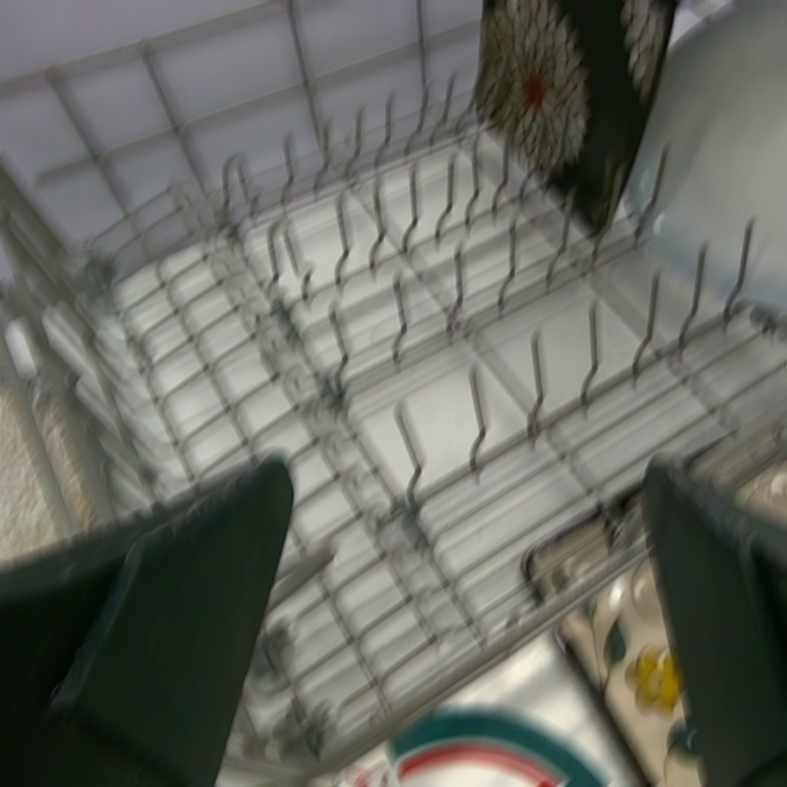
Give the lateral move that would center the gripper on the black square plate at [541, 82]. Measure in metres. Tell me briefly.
0.04 metres to the right or so.
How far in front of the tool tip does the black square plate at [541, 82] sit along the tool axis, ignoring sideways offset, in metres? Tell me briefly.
Roughly 0.42 metres.
